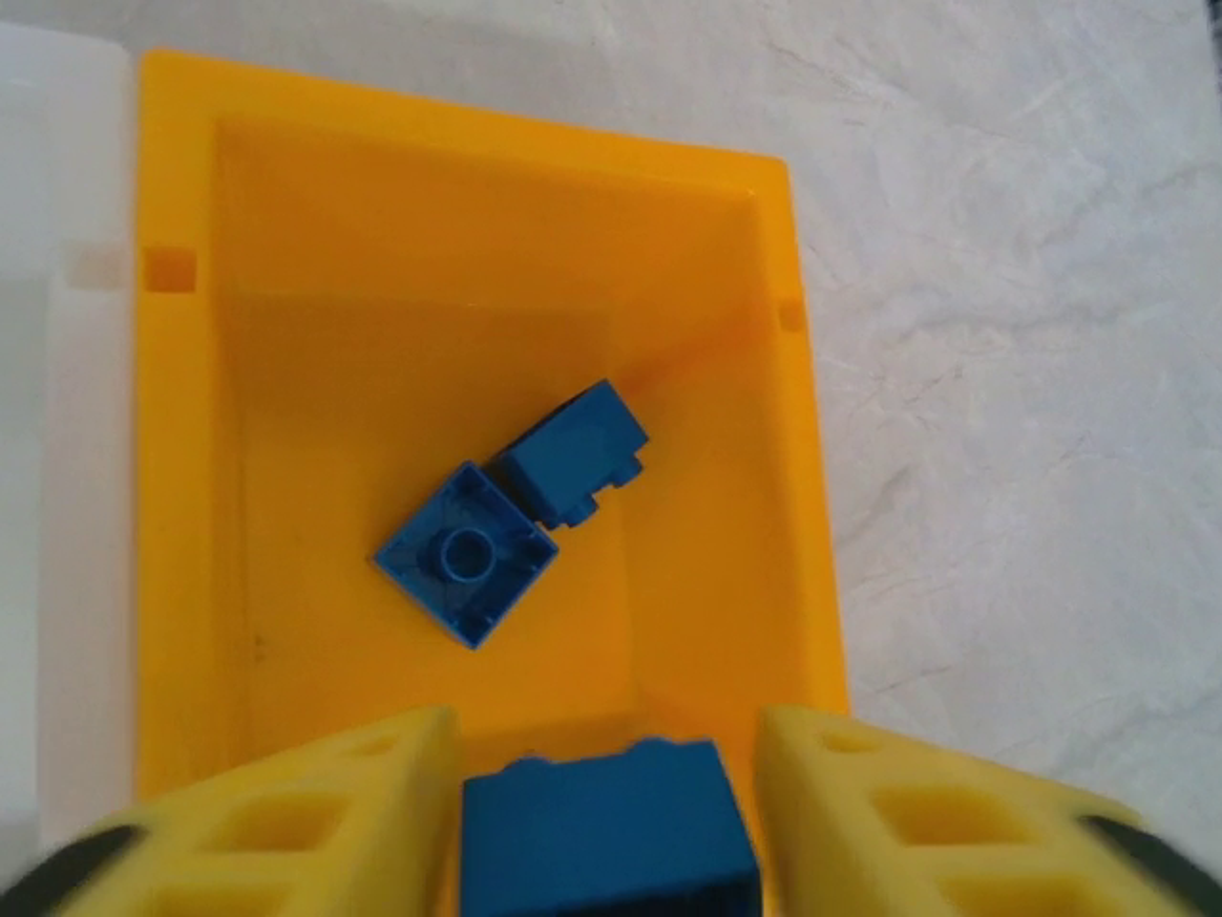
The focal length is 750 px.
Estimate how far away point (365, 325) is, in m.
0.191
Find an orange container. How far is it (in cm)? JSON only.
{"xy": [176, 478], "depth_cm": 10.4}
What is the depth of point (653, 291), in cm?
18.7
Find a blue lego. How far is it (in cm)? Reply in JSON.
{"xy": [602, 831], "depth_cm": 7.9}
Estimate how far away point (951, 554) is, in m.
0.266
